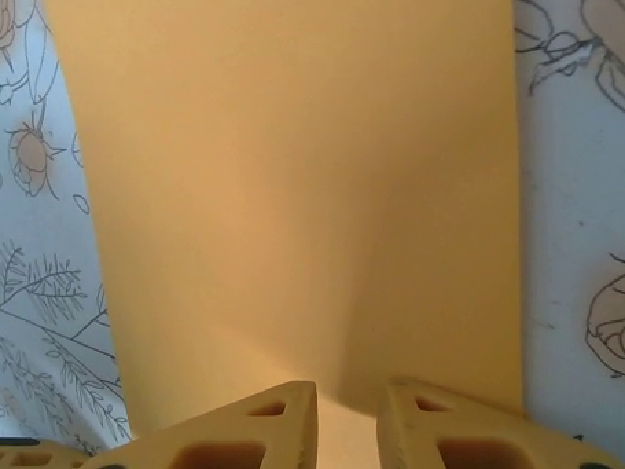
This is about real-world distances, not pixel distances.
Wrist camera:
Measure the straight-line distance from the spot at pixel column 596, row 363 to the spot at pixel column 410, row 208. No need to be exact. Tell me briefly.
About 0.03 m apart.

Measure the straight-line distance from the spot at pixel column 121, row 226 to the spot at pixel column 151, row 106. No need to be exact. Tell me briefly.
About 0.03 m apart.

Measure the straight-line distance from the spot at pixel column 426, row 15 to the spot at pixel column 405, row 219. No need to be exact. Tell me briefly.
About 0.03 m apart.

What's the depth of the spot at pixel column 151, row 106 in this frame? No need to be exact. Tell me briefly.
I'd estimate 0.10 m.

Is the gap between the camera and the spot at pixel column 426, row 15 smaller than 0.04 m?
Nope

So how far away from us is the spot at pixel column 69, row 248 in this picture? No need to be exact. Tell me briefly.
Depth: 0.14 m.

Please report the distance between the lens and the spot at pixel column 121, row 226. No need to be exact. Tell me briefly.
Estimated at 0.12 m.

